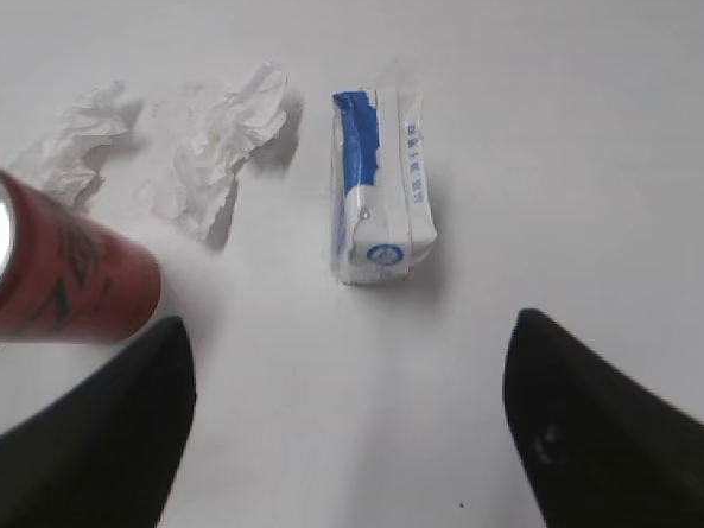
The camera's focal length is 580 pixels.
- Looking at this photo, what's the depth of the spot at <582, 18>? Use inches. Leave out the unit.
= 13.6
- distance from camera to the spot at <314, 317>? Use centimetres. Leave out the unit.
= 31.0
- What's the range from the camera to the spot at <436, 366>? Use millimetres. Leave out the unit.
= 306
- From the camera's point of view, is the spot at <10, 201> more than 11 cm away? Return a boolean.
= true
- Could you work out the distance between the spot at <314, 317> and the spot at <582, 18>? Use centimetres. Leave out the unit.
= 24.0
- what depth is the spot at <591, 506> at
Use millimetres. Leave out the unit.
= 87
